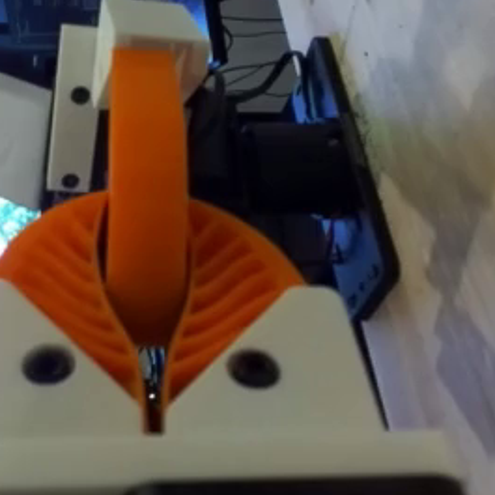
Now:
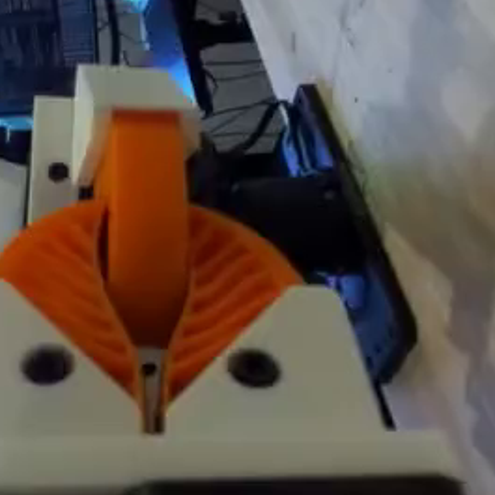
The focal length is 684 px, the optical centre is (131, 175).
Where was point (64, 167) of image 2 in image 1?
[86, 91]
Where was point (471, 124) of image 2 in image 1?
[469, 80]
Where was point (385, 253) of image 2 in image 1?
[379, 200]
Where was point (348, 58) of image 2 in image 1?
[363, 13]
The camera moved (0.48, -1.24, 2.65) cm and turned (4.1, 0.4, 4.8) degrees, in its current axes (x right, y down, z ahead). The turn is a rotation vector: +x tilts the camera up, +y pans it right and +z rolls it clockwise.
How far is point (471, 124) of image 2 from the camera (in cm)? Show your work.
Match in image 1: (469, 80)
Lens distortion: small
With the camera's turn undone = (469, 80) rotated by (-4.1, -0.4, -4.8) degrees = (453, 102)
Shift in y = 102 - 124 = -22 px
Pixels from centre = 102 - 175 = -73 px
Depth = (focal length × move down - pixels from centre × move ahead) / shift = (684 × (-1.24) - (-73) × 2.65) / (-22) = (-848.16 - (-193.45)) / (-22) = -654.71 / (-22) = 29.8 cm
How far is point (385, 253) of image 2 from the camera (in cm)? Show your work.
Match in image 1: (379, 200)
Lens distortion: small
With the camera's turn undone = (379, 200) rotated by (-4.1, -0.4, -4.8) degrees = (378, 228)
Shift in y = 228 - 253 = -25 px
Pixels from centre = 228 - 175 = 53 px
Depth = (focal length × move down - pixels from centre × move ahead) / shift = (684 × (-1.24) - 53 × 2.65) / (-25) = (-848.16 - 140.45) / (-25) = -988.61 / (-25) = 39.5 cm
